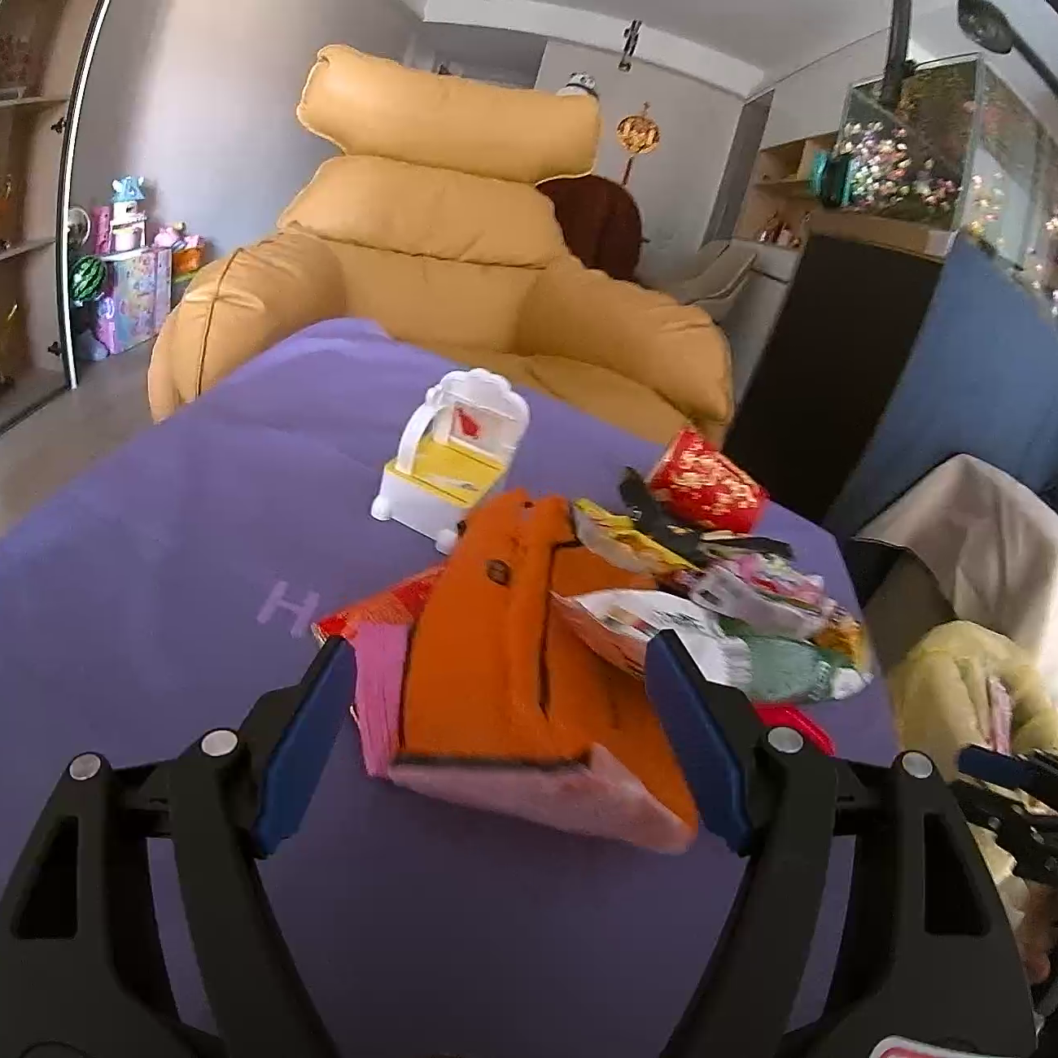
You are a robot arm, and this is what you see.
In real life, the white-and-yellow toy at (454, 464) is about 9.9 centimetres long.
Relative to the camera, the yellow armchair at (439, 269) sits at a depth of 82.9 centimetres.
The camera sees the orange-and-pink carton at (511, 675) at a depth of 13.6 centimetres.
